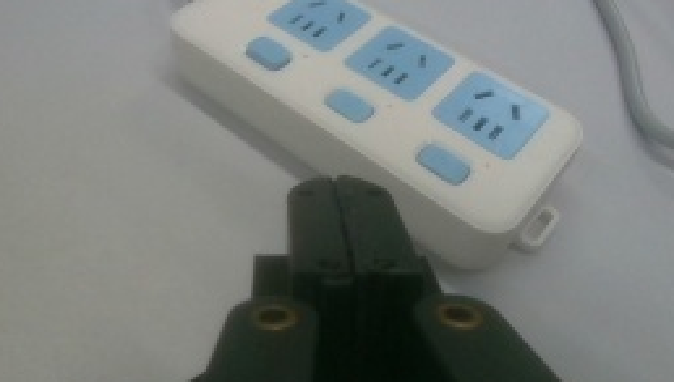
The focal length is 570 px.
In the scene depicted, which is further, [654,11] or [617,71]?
[654,11]

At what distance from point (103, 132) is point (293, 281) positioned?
18.4cm

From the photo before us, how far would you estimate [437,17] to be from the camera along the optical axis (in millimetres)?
303

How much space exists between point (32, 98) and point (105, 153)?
0.163 feet

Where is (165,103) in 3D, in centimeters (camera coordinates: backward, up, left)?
(-25.0, 4.0, 7.7)

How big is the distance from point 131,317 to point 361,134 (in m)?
0.104

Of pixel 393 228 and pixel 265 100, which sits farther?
pixel 265 100

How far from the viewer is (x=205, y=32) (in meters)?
0.236

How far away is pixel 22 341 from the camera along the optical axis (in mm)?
181

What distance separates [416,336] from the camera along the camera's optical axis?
73 mm

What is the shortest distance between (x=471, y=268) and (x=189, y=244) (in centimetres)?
10.4

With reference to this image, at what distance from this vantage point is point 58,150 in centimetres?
22.9

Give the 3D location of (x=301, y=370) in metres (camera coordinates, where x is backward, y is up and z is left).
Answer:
(-0.063, -0.020, 0.004)

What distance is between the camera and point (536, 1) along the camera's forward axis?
317 millimetres

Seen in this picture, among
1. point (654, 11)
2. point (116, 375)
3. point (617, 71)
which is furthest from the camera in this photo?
point (654, 11)

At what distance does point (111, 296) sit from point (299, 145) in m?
0.091

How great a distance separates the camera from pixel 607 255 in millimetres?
225

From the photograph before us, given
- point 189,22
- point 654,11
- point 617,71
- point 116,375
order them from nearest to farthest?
point 116,375 < point 189,22 < point 617,71 < point 654,11

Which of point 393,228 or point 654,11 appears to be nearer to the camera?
point 393,228

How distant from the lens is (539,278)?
21.6cm

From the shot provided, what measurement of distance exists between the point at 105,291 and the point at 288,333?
14.8 cm

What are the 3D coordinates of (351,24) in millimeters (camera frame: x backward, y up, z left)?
(-246, 72, -6)

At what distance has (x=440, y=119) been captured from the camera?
0.217 metres
